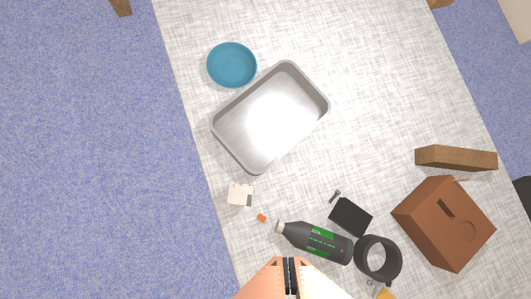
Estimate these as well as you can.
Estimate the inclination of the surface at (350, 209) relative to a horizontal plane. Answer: approx. 0°
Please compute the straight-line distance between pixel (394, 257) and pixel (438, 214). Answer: approx. 5.5 inches
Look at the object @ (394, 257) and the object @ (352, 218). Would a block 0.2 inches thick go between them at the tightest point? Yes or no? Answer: yes
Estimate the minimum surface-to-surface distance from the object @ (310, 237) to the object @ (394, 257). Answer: approx. 1.1 inches
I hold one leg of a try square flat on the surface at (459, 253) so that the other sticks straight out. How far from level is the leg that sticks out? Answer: approx. 90°
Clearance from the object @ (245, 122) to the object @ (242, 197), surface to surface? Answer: approx. 1.1 inches
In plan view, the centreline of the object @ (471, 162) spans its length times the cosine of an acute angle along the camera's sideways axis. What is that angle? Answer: approx. 6°
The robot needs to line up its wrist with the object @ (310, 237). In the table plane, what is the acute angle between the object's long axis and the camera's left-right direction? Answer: approx. 20°
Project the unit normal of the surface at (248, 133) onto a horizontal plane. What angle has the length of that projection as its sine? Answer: approx. 0°
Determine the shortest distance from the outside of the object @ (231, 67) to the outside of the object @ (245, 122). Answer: approx. 0.4 inches
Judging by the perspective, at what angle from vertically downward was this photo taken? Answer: approx. 13°
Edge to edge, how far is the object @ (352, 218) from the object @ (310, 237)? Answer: approx. 0.5 inches
